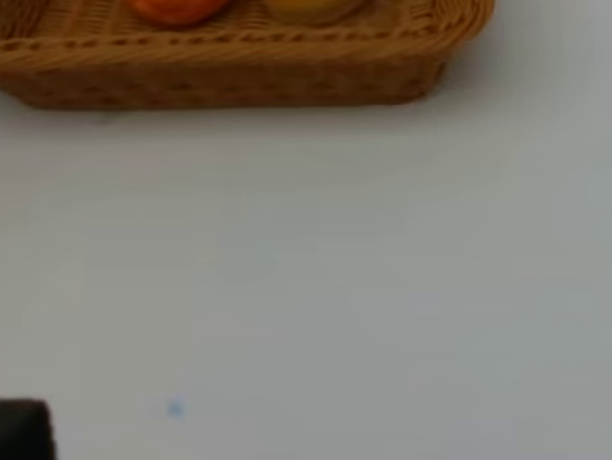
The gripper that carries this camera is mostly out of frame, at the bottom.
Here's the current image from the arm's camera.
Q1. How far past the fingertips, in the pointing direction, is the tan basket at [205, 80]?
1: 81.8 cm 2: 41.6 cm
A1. 2

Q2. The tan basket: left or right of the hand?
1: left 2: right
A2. 1

